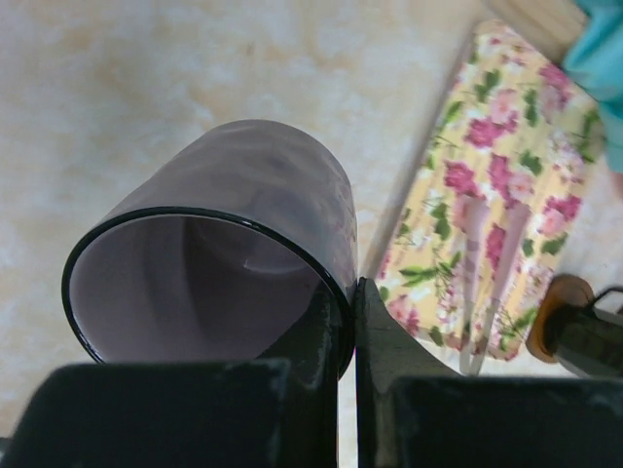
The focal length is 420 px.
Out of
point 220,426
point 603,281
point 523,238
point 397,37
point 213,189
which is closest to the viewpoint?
point 220,426

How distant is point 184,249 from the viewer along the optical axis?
0.18m

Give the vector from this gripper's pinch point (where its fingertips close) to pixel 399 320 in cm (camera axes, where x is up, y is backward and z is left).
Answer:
(-6.3, -24.8, -7.1)

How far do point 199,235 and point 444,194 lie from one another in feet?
0.87

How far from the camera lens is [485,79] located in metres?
0.38

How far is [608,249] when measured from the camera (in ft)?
1.61

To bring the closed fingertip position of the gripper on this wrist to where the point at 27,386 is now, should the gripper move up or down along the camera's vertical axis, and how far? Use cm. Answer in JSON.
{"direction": "down", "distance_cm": 8.4}

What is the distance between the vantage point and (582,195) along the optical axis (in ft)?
1.48

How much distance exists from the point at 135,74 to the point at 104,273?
0.19 m

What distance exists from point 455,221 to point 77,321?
0.34 metres

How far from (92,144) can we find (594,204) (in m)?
0.51

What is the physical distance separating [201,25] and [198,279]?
7.80 inches

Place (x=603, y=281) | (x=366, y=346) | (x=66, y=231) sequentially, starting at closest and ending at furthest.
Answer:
1. (x=366, y=346)
2. (x=66, y=231)
3. (x=603, y=281)

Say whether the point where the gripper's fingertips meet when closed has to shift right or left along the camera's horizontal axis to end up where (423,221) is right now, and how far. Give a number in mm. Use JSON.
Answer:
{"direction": "right", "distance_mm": 91}

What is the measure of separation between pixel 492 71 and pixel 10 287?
0.42m

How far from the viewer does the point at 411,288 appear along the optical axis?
0.39m

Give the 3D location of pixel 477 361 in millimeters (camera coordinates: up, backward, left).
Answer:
(-137, -438, -179)

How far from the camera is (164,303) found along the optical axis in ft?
0.54

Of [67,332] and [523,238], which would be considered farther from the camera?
[523,238]

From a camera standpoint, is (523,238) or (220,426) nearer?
(220,426)

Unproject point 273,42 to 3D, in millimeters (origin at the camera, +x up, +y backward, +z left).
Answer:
(140, -311, 28)

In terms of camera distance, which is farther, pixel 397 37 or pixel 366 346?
pixel 397 37

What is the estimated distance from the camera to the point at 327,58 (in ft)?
1.07

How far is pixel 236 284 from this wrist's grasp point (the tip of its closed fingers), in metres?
0.06

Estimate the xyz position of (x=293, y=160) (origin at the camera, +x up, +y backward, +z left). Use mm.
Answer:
(25, -144, 6)

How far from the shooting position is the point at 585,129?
0.43 m

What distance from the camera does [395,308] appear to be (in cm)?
39.2
